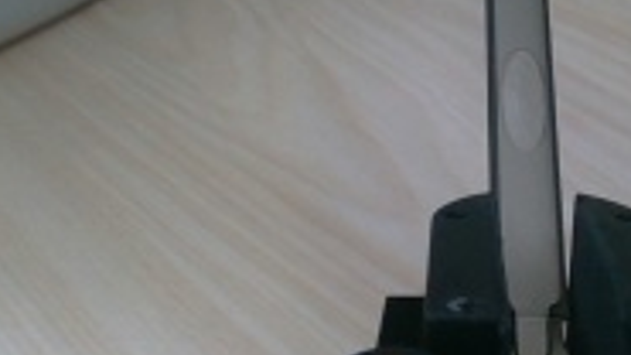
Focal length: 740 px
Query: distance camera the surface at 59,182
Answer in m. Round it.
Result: 0.23
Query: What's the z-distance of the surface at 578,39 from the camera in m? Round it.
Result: 0.21
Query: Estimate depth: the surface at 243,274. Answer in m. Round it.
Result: 0.20
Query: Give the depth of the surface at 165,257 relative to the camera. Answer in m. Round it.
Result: 0.21
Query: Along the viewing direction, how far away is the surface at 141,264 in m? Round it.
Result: 0.21
